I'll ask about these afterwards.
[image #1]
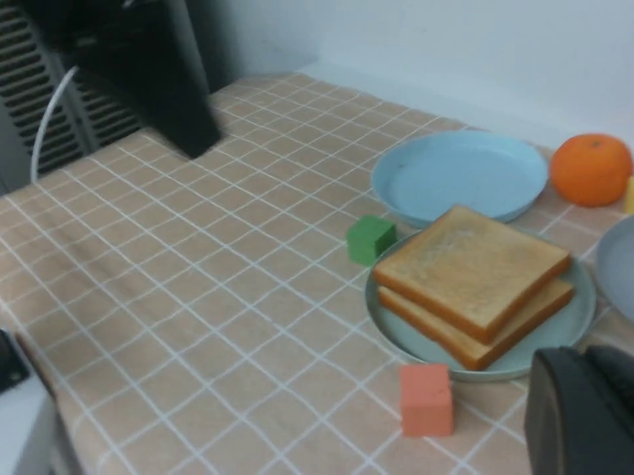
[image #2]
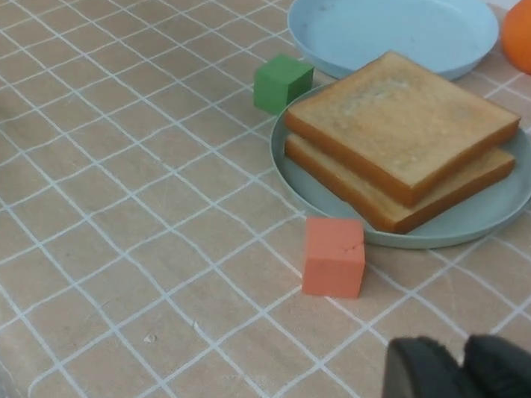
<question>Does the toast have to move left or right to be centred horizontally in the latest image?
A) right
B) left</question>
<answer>B) left</answer>
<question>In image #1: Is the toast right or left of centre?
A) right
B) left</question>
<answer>A) right</answer>
